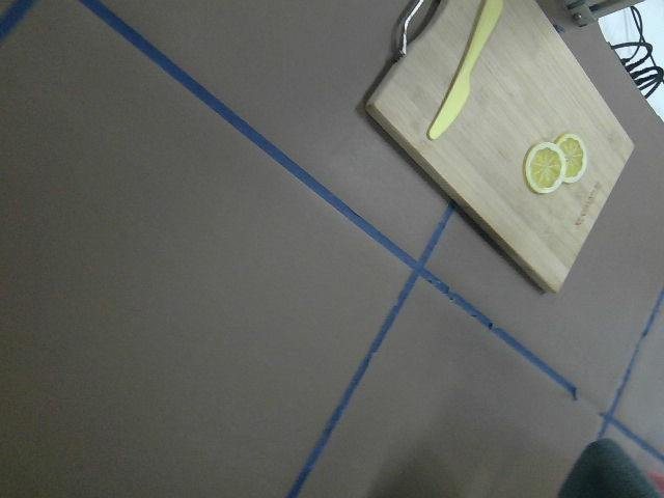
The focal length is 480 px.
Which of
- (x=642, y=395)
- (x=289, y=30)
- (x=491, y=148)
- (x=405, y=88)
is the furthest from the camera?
(x=642, y=395)

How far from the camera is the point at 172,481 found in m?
0.415

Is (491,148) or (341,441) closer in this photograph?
(341,441)

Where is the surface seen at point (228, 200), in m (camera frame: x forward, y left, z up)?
(0.421, 0.090, 0.044)

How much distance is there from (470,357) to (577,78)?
0.358 meters

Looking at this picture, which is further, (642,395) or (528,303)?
(642,395)

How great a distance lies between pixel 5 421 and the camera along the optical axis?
0.358 metres

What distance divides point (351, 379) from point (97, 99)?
33.8 cm

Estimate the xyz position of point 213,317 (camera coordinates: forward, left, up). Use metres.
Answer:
(0.422, 0.104, -0.058)

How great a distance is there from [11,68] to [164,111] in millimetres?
107

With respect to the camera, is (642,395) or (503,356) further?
(642,395)

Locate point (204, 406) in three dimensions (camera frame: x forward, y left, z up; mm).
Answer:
(424, 112, -136)

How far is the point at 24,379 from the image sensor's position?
362 millimetres

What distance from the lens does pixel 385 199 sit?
491mm

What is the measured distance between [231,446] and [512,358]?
0.344 meters

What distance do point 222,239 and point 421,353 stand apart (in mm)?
249

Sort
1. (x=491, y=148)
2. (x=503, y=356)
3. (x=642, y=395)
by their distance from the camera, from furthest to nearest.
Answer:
(x=642, y=395) → (x=503, y=356) → (x=491, y=148)

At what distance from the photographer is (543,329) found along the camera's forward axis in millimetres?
604

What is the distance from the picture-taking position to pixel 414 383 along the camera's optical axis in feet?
1.711

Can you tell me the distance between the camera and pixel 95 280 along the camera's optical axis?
0.379 metres

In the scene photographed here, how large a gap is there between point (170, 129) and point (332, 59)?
166 mm

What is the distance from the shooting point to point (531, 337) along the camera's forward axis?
0.597m

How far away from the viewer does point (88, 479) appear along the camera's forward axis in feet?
1.265
